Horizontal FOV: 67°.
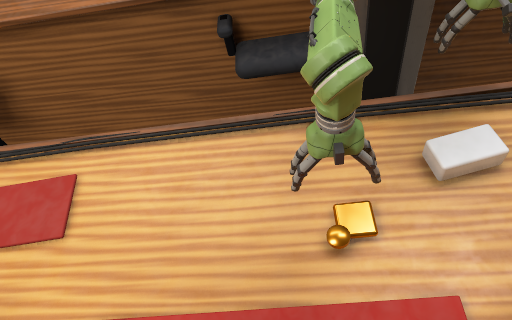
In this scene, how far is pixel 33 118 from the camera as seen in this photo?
2.025 metres

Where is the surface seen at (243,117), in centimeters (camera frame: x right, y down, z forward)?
(-3.6, -12.4, 112.9)

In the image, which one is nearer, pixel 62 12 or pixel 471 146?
pixel 471 146

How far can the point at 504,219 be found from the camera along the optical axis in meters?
0.847

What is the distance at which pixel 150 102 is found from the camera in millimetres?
1951

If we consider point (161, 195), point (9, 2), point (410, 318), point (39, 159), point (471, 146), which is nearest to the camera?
point (410, 318)

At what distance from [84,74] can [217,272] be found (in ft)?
4.353

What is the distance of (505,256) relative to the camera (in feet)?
2.631

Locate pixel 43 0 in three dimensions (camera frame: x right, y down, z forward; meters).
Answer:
(-0.829, -0.622, 1.509)

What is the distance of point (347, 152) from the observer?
0.617m

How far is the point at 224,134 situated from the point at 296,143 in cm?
21.3

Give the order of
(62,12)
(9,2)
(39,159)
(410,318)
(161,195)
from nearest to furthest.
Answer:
(410,318) < (161,195) < (39,159) < (62,12) < (9,2)

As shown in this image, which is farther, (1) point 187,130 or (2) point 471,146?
(1) point 187,130

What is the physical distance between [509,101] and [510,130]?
0.085 metres

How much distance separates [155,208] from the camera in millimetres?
1008

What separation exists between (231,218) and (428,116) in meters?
0.592

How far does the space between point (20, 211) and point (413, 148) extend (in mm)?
1062

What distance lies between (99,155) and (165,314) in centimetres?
53.6

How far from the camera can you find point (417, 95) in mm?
1074

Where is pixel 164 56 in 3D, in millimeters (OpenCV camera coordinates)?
(-407, -460, 1721)

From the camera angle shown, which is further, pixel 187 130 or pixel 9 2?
pixel 9 2

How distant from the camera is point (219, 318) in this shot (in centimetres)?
80.9

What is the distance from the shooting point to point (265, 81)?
185.5 cm
